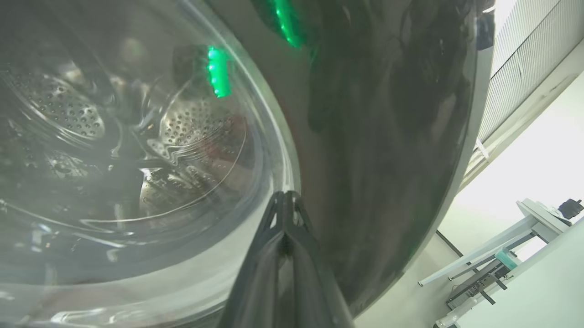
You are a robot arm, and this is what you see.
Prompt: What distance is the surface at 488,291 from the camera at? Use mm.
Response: 1113 mm

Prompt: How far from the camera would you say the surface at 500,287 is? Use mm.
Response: 1075 mm

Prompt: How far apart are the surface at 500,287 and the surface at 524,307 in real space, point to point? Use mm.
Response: 122 mm

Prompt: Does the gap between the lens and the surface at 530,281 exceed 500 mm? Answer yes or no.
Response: Yes

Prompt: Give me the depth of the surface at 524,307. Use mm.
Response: 970 mm

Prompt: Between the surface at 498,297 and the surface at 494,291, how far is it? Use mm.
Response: 33 mm

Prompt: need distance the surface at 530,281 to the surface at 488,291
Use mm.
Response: 196 mm

